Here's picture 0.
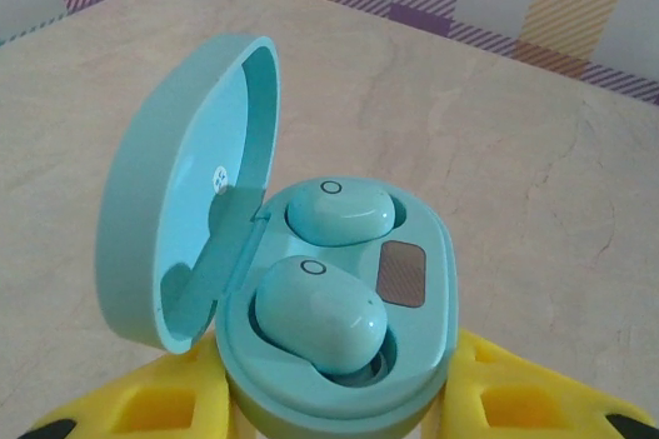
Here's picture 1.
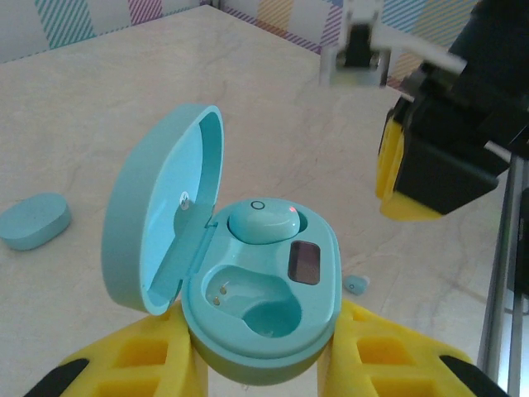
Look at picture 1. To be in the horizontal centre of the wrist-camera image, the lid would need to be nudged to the right.
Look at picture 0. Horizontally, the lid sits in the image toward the left.
